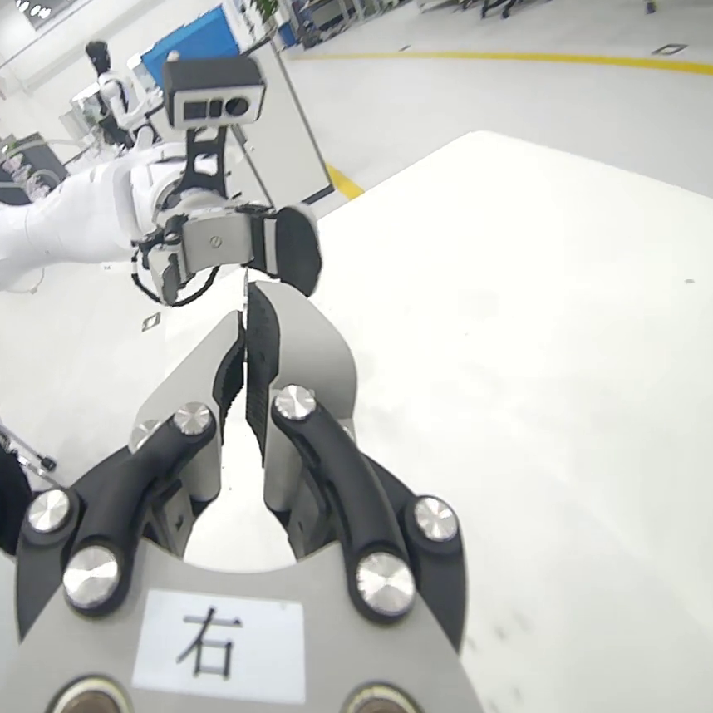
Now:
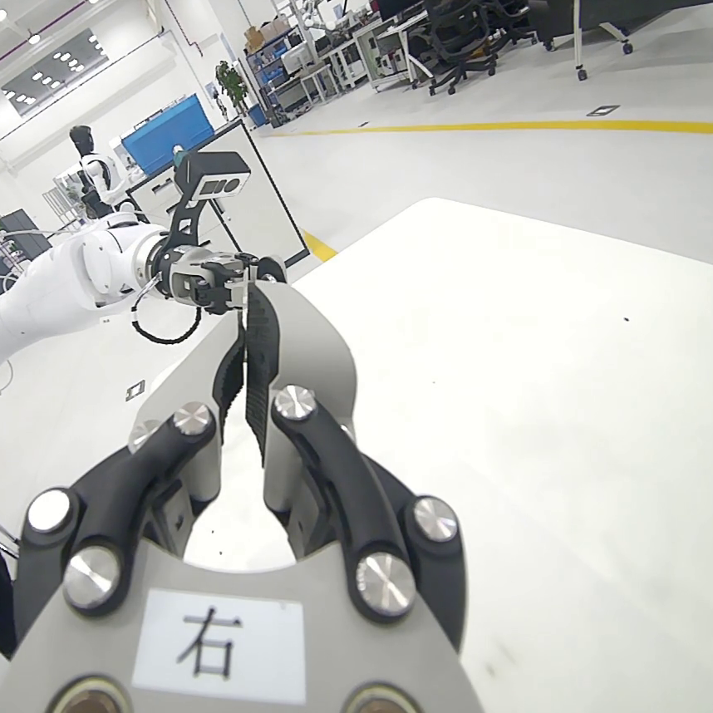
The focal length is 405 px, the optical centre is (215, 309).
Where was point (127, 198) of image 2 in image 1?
[145, 122]
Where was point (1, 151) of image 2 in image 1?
[15, 69]
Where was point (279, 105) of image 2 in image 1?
[312, 23]
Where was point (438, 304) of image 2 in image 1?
[478, 250]
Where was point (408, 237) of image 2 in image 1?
[450, 174]
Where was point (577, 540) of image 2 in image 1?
[606, 510]
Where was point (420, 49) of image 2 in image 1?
out of view
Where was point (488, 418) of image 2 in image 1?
[521, 375]
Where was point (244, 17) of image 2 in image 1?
out of view
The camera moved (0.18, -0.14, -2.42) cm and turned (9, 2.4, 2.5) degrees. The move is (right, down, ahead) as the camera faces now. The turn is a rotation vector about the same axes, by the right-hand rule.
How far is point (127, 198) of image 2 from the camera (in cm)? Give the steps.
Match in image 1: (145, 122)
Lens distortion: small
Corrected for the turn = (145, 122) rotated by (-9, -2.4, -2.5) degrees = (125, 197)
Parallax in x = 125 - 127 = -2 px, too small to triangulate
Depth ≈ 232.4 cm
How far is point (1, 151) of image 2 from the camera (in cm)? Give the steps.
Match in image 1: (15, 69)
Lens distortion: small
Corrected for the turn = (15, 69) rotated by (-9, -2.4, -2.5) degrees = (1, 153)
Parallax in y = 153 - 151 = 2 px, too small to triangulate
Depth ≈ 667.5 cm
